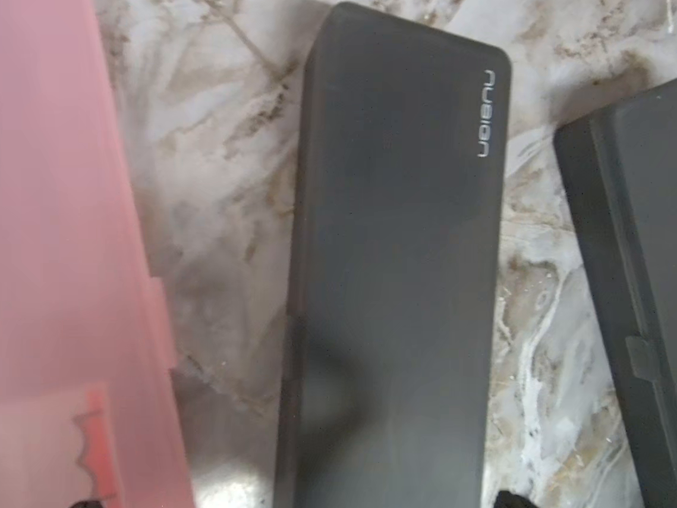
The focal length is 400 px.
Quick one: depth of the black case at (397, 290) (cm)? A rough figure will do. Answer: 13 cm.
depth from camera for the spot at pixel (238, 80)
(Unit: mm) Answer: 136 mm.
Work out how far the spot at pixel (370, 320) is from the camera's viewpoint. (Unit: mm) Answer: 122 mm.
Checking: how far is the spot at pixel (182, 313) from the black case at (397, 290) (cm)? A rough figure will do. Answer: 7 cm.
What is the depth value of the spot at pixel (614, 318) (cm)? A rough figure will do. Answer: 18 cm.
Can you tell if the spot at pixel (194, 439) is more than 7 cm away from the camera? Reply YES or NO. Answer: YES.
